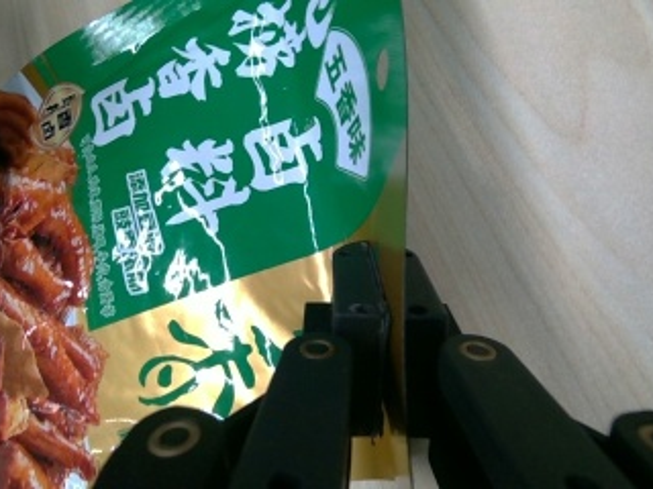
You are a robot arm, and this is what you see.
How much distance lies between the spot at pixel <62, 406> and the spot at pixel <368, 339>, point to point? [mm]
108mm
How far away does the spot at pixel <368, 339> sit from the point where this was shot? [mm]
77mm
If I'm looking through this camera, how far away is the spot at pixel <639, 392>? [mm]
100mm
